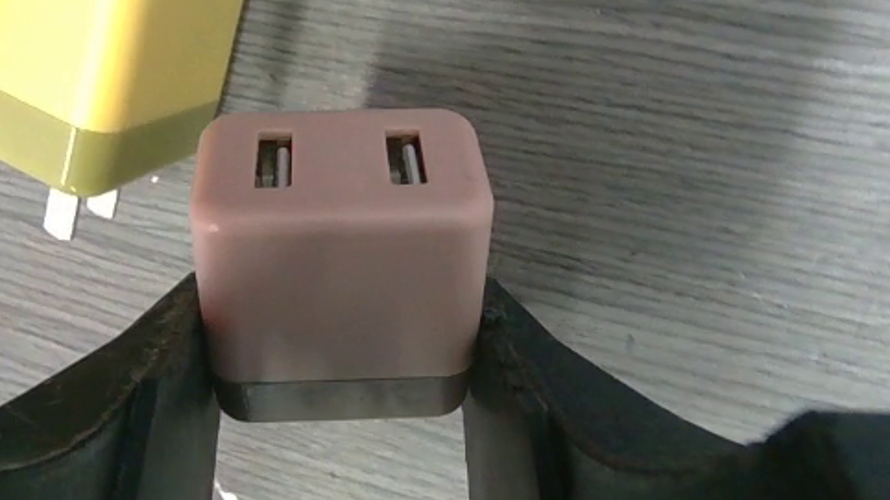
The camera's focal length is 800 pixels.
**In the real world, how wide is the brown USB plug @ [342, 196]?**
3.9 cm

